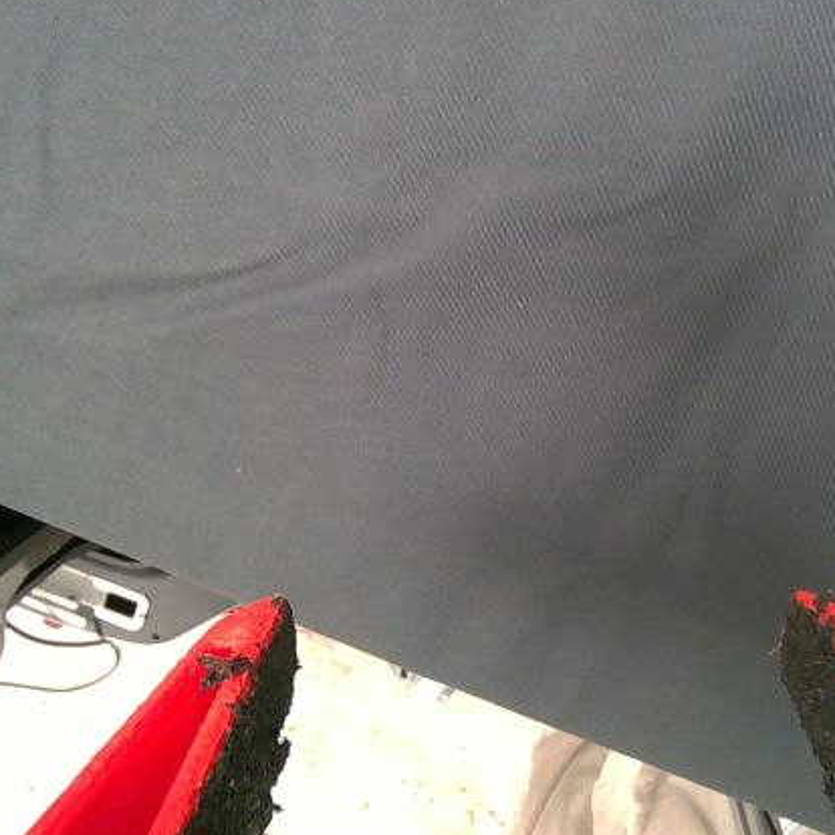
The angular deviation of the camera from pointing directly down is 26°.
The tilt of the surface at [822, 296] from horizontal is 0°.
